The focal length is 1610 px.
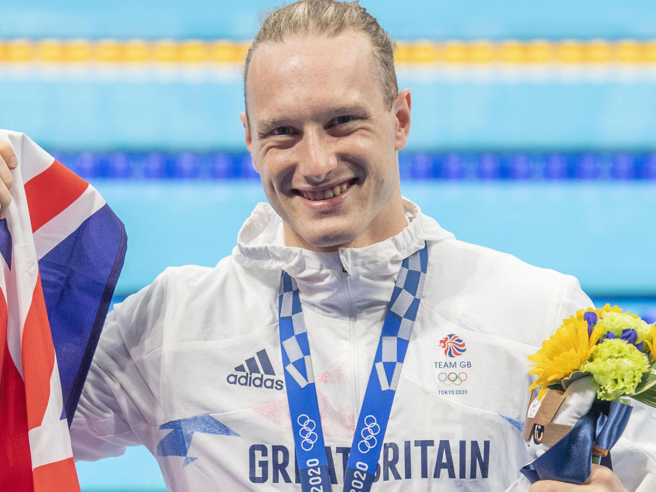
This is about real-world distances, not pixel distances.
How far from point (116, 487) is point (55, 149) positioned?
5.78 ft

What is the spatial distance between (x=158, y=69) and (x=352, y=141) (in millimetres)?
4993

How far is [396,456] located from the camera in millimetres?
3109

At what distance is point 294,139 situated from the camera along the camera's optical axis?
312 centimetres

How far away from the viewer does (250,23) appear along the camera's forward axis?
8098 mm

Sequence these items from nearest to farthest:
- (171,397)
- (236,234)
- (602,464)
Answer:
1. (602,464)
2. (171,397)
3. (236,234)

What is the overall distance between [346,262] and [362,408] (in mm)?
311

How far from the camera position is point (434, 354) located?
3279 mm

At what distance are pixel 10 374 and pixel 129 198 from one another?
4686 mm

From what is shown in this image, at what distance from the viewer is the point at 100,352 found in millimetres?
3445

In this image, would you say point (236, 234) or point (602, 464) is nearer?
point (602, 464)

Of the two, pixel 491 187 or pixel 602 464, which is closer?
pixel 602 464

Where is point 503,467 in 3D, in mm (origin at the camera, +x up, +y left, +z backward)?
(-435, -345, -3163)

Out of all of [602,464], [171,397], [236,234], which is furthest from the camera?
[236,234]

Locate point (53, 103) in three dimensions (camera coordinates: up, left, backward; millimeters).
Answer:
(683, 1313, -7675)

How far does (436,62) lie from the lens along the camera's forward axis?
800cm

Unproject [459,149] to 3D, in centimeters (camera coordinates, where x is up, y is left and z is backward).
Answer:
(46, -63, -769)

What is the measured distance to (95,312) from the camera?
131 inches

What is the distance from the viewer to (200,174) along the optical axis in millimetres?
7926

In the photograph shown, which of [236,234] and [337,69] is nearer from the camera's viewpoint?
[337,69]

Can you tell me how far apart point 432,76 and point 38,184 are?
465 cm

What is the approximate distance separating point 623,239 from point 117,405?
13.6 ft

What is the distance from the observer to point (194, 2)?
817cm
